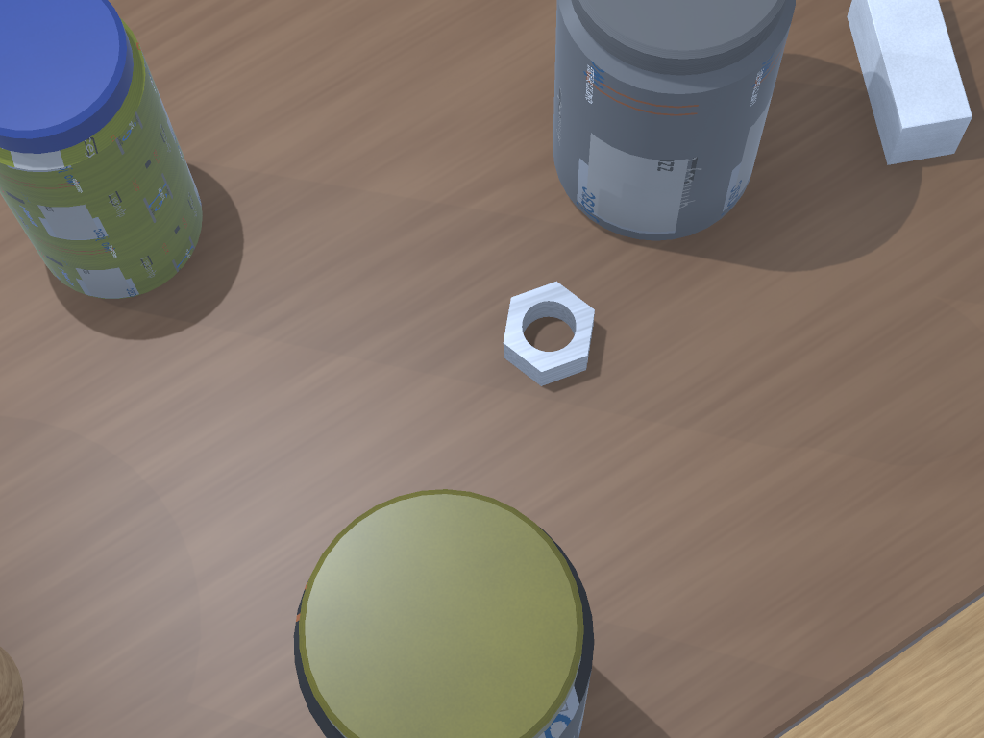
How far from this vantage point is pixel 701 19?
607 millimetres

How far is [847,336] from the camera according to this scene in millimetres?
729

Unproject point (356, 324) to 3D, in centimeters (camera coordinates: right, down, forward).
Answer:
(-5.2, -1.7, 73.5)

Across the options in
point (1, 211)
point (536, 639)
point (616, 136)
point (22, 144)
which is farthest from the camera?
point (1, 211)

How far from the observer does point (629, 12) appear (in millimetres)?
609

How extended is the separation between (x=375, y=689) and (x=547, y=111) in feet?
0.994

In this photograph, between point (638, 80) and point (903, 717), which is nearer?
point (638, 80)

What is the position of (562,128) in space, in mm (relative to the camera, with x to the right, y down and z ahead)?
(26, -89, 701)

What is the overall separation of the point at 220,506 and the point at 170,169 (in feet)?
0.419

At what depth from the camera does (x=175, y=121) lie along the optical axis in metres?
0.765

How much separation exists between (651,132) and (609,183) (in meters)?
0.053

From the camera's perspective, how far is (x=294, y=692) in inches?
27.10

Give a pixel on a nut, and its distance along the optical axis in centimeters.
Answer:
(548,307), 72.4 centimeters

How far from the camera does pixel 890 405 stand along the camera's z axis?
2.362 feet

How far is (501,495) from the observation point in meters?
0.711

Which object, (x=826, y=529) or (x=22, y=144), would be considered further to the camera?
(x=826, y=529)

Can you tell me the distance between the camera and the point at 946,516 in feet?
2.314

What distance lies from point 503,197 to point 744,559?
0.564 feet
